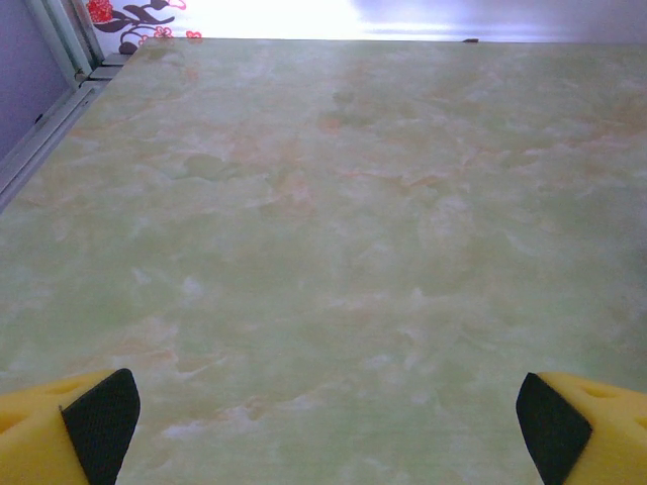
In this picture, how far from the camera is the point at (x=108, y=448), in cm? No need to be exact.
About 8 centimeters.
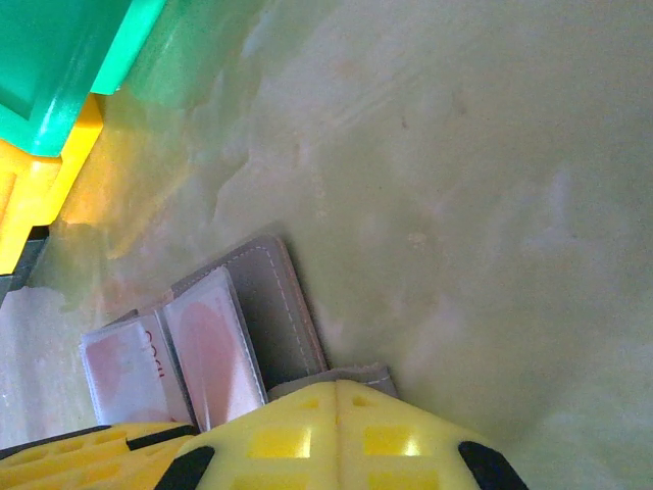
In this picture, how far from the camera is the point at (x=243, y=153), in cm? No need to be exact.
About 11 centimeters.
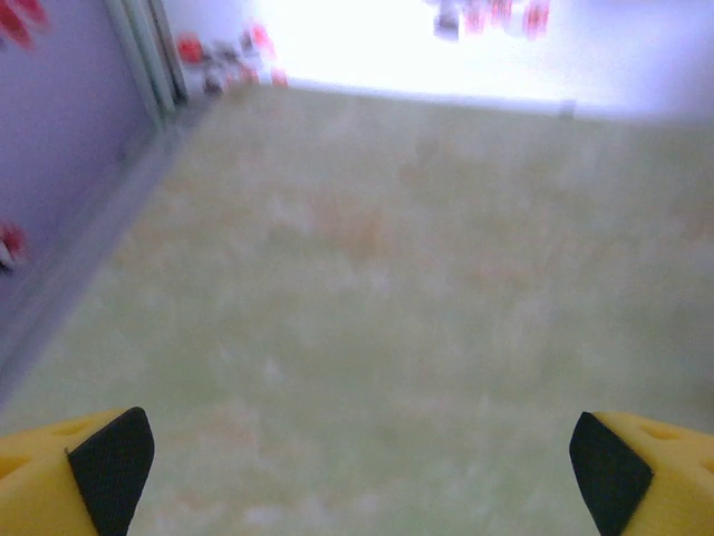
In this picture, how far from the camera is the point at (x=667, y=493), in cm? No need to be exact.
About 7 centimeters.
